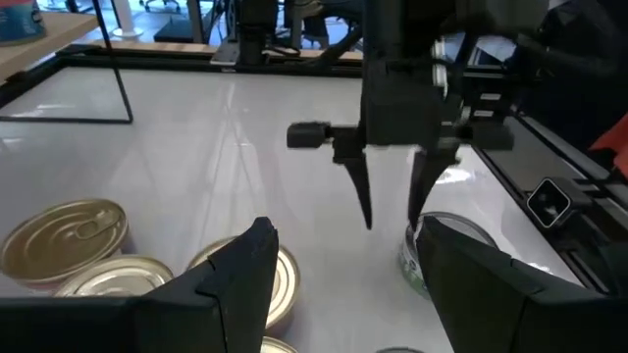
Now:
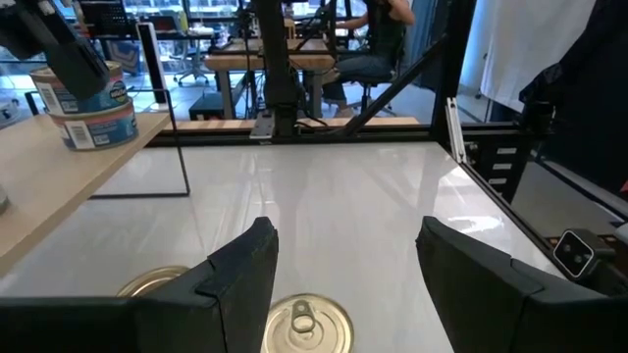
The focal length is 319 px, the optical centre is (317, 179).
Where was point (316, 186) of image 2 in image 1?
[280, 120]
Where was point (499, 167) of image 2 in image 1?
[481, 113]
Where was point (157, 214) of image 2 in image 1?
[91, 142]
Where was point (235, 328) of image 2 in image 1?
on the gripper
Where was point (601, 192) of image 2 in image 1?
[570, 150]
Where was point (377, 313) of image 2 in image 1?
[332, 258]
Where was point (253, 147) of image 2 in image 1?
[214, 75]
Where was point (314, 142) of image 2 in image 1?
[284, 73]
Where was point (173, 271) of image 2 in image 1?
[92, 204]
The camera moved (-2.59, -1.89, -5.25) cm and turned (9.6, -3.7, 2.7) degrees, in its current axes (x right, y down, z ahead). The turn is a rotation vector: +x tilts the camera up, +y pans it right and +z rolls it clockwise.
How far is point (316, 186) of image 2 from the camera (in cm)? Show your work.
In image 1: (280, 120)
Lens distortion: small
With the camera's turn undone = (280, 120) rotated by (-9.6, 3.7, -2.7) degrees = (300, 176)
Shift in x = 300 − 316 = -16 px
Pixels from centre = 300 − 317 = -17 px
Depth = (focal length × move right − pixels from centre × move ahead) / shift = (319 × (-2.59) − (-17) × (-5.25)) / (-16) = (-826.21 − 89.25) / (-16) = -915.46 / (-16) = 57.2 cm
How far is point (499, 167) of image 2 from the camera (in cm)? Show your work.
In image 1: (481, 113)
Lens distortion: small
With the camera's turn undone = (481, 113) rotated by (-9.6, 3.7, -2.7) degrees = (502, 158)
Shift in y = 158 − 167 = -9 px, too small to triangulate
Estimated depth ≈ 78.4 cm
